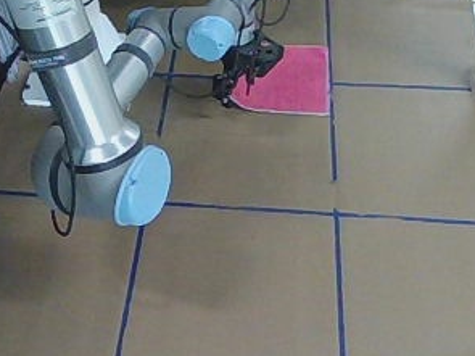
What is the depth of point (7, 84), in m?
1.453
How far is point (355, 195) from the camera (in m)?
1.265
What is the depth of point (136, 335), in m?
1.081
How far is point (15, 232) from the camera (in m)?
1.205
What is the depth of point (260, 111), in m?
1.403
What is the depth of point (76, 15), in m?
0.701
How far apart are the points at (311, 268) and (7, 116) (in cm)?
79.6
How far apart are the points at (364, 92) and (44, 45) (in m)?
0.934
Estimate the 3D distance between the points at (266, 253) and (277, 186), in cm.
17.4
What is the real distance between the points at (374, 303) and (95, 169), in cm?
59.9
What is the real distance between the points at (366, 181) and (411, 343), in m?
0.380
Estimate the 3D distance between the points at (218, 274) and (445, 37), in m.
0.939
